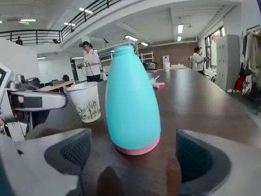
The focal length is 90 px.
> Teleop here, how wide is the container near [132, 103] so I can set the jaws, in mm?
74mm wide.
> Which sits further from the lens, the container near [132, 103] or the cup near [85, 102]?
The cup is farther.
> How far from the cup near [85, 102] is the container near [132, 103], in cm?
It's about 13.8cm.
